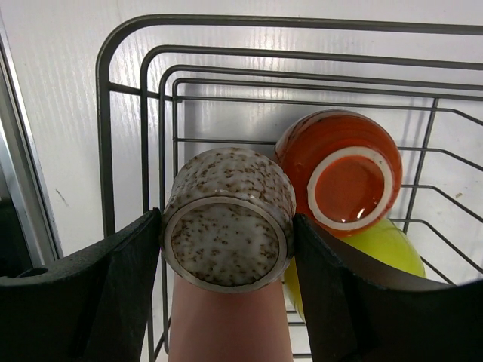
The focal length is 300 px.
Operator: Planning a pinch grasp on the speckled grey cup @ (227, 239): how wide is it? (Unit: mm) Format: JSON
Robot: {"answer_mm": 56}
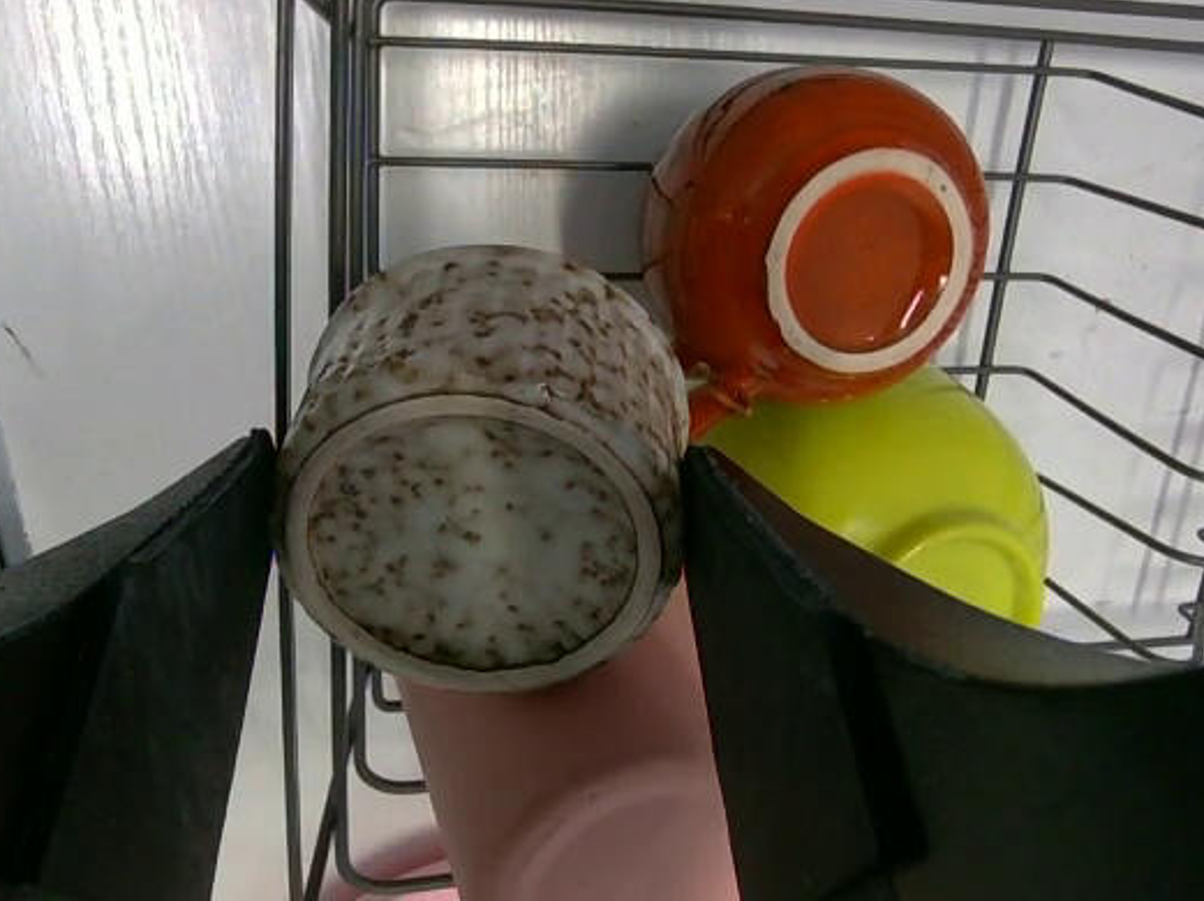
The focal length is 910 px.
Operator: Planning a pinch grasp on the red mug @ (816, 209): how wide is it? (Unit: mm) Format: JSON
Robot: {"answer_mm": 82}
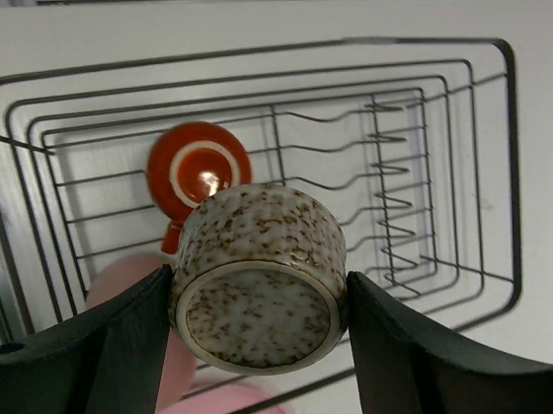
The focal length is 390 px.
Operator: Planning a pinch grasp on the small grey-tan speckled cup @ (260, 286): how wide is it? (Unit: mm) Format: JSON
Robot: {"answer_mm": 58}
